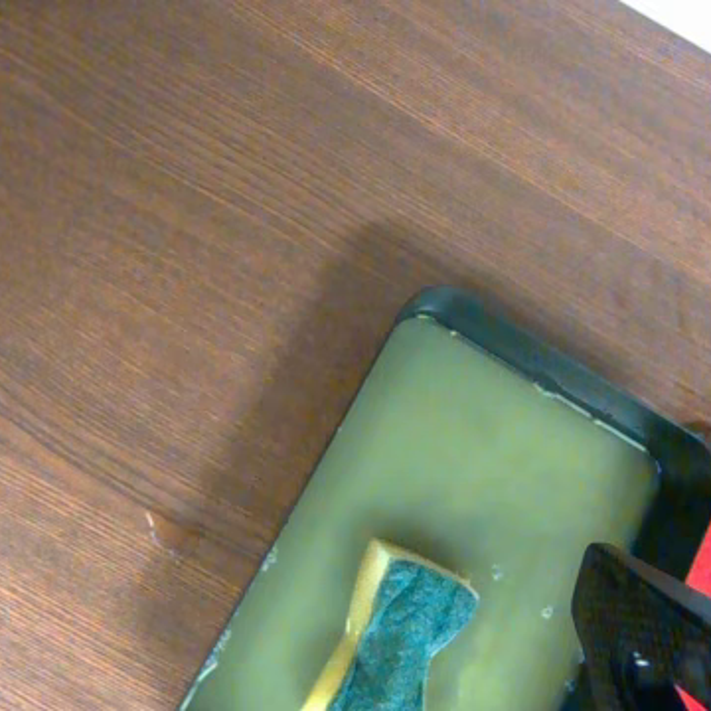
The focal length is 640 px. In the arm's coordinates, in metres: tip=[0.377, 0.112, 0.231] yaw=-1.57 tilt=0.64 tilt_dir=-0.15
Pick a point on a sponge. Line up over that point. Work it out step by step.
Sponge: pixel (407, 631)
Spot straight below the gripper: (211, 503)
Offset right in the image ≈ 0.094 m
Offset up in the image ≈ -0.058 m
Image right, in the arm's axes = (cos(yaw), sin(yaw)) = (cos(-1.57), sin(-1.57)) = (0.001, -1.000)
Image up, in the arm's axes = (-sin(yaw), cos(yaw)) = (1.000, 0.001)
Move = offset right × image right + offset up × image up = 0.094 × (0.001, -1.000) + (-0.058) × (1.000, 0.001) = (-0.058, -0.094) m
Goal = tip + move = (0.377, 0.112) + (-0.058, -0.094) = (0.319, 0.018) m
Distance to move = √((-0.058)² + (-0.094)²) = 0.110 m
Lined up before moving (within 0.02 m)? 0.110 ≥ 0.02, so no
